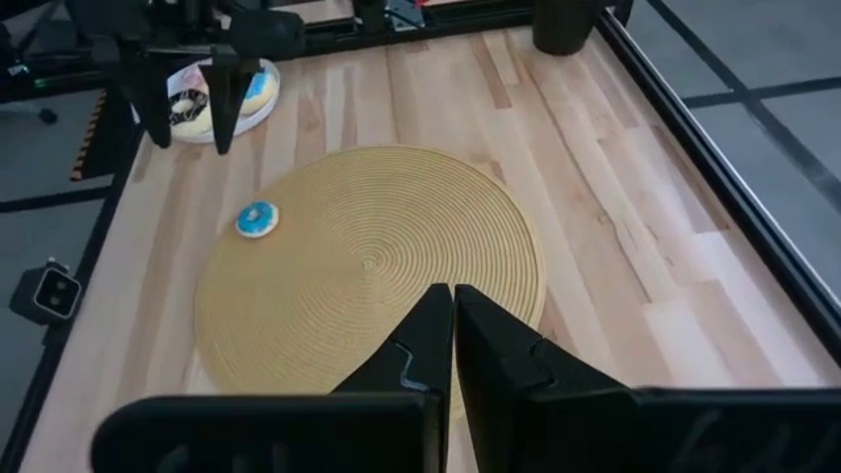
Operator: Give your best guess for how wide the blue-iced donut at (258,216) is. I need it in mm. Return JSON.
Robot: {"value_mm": 47}
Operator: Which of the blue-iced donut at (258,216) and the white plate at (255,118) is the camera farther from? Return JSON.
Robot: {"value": "white plate"}
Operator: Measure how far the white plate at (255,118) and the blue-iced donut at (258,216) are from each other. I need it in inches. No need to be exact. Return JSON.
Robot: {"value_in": 7}
